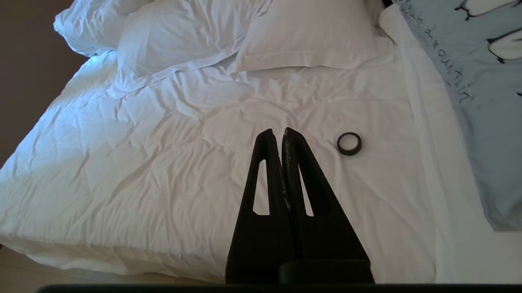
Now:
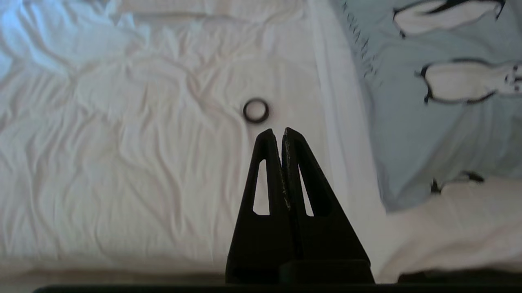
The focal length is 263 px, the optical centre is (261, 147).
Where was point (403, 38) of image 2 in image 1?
[502, 63]
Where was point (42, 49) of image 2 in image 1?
[183, 102]
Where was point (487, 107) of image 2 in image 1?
out of view
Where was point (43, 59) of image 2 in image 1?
[184, 108]
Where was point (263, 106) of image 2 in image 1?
[356, 139]
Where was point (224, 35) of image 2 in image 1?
[320, 82]
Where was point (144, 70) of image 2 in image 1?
[253, 113]
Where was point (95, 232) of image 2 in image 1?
[209, 239]
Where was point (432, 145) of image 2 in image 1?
out of view
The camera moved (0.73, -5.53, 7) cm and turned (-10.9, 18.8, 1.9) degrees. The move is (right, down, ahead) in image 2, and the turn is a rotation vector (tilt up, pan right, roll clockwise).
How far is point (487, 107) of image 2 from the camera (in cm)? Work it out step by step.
Match in image 1: out of view, so can't triangulate
Depth by eye ~ 31.3 cm
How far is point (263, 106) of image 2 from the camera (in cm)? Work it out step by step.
Match in image 1: (356, 139)
Lens distortion: small
Corrected for the turn = (356, 139) rotated by (10.9, -18.8, -1.9) degrees = (266, 88)
Disparity in y = 88 - 106 = -18 px
Pixels from centre = 88 - 147 = -59 px
Depth = (focal length * move down - pixels from centre * move ahead) / disparity = (263 * (-5.53) - (-59) * 7) / (-18) = (-1454.39 - (-413)) / (-18) = -1041.39 / (-18) = 57.9 cm
